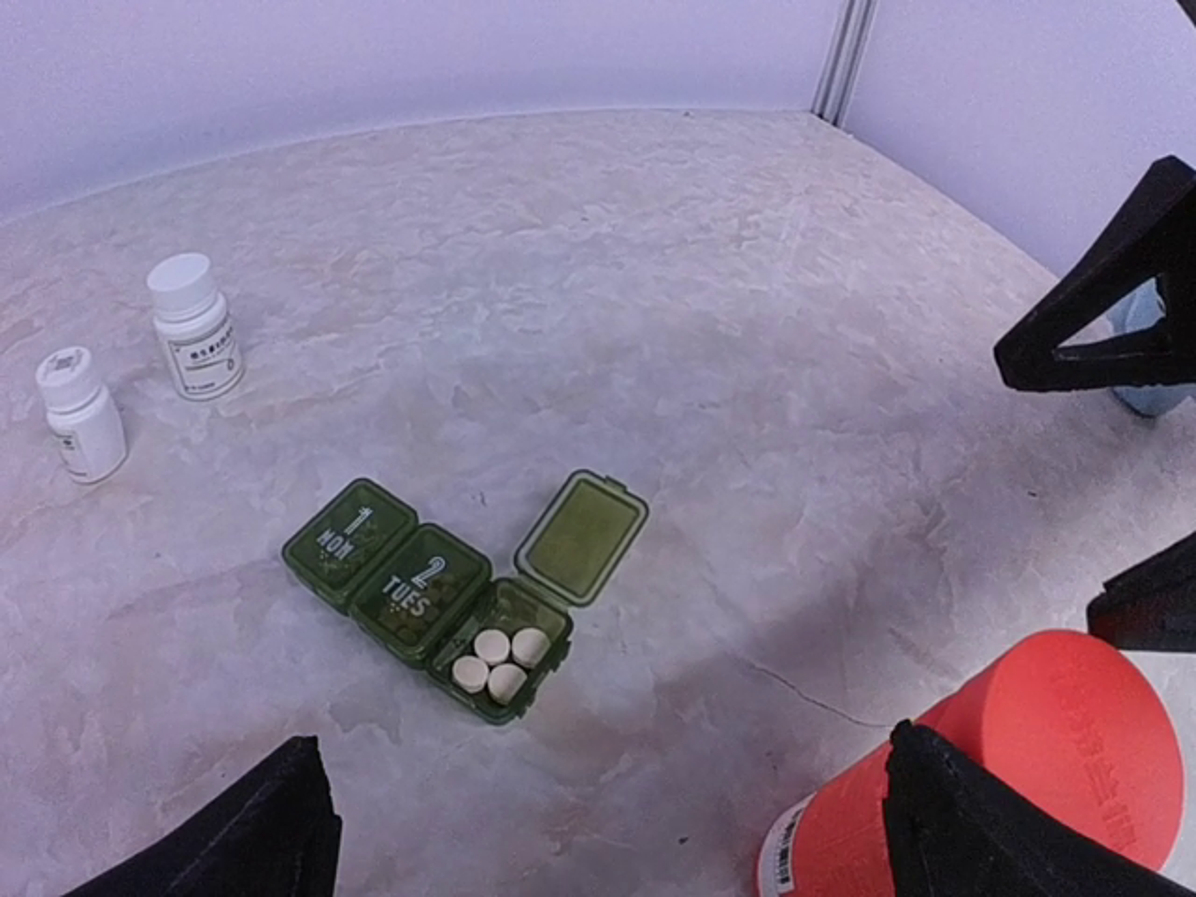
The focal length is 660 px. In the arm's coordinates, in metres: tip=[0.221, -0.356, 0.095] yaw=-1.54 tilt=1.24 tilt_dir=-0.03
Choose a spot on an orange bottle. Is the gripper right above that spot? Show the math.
Orange bottle: pixel (1060, 718)
Where the gripper would land: (557, 862)
Gap right in the picture ≈ 0.072 m
Gap up in the picture ≈ -0.004 m
Picture right, in the arm's axes = (cos(yaw), sin(yaw)) = (cos(-1.54), sin(-1.54)) = (0.031, -1.000)
Picture up, in the arm's axes = (-sin(yaw), cos(yaw)) = (1.000, 0.031)
Move = gap right × picture right + gap up × picture up = 0.072 × (0.031, -1.000) + (-0.004) × (1.000, 0.031) = (-0.002, -0.072) m
Goal = tip + move = (0.221, -0.356) + (-0.002, -0.072) = (0.219, -0.428) m
Distance to move = √((-0.002)² + (-0.072)²) = 0.072 m
Lined up (within 0.02 m)? 0.072 ≥ 0.02, so no
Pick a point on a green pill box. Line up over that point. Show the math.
Green pill box: pixel (421, 589)
Where the gripper would land: (557, 862)
Gap right in the picture ≈ -0.044 m
Gap up in the picture ≈ 0.071 m
Picture right, in the arm's axes = (cos(yaw), sin(yaw)) = (cos(-1.54), sin(-1.54)) = (0.031, -1.000)
Picture up, in the arm's axes = (-sin(yaw), cos(yaw)) = (1.000, 0.031)
Move = gap right × picture right + gap up × picture up = -0.044 × (0.031, -1.000) + 0.071 × (1.000, 0.031) = (0.070, 0.046) m
Goal = tip + move = (0.221, -0.356) + (0.070, 0.046) = (0.291, -0.310) m
Distance to move = √(0.070² + 0.046²) = 0.084 m
Already lined up (within 0.02 m)? 0.084 ≥ 0.02, so no
